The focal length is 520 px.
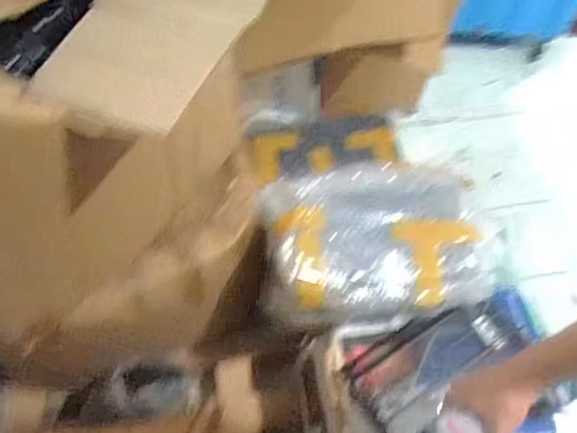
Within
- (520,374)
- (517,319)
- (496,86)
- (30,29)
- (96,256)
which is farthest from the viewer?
(496,86)

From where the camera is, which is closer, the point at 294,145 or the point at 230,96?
the point at 230,96

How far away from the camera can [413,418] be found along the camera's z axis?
3.333 feet

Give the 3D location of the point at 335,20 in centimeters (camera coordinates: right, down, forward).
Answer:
(12.7, -53.5, 142.8)

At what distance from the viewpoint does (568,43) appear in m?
2.181

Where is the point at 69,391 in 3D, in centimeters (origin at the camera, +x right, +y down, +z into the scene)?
(-56.5, 45.1, 135.4)

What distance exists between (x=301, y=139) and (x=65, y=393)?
0.902 meters

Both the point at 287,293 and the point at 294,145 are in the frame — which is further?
the point at 294,145

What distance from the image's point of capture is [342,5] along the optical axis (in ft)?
4.581

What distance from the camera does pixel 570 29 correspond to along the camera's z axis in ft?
7.147

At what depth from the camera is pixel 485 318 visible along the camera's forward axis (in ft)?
3.578

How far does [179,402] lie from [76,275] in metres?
0.521

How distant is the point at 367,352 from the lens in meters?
1.077

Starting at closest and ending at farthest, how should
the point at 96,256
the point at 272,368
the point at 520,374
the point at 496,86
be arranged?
1. the point at 520,374
2. the point at 96,256
3. the point at 272,368
4. the point at 496,86

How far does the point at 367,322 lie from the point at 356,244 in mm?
202

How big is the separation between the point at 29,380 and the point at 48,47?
82.3cm

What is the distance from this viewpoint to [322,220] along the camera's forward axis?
100.7 centimetres

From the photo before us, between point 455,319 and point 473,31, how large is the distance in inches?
52.59

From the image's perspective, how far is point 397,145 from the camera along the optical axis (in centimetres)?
134.8

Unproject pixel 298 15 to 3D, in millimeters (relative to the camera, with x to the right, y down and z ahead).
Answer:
(25, -522, 1362)

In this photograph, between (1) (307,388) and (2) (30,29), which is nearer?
(2) (30,29)

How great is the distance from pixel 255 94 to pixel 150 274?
521 millimetres

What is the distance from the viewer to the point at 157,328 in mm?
1067
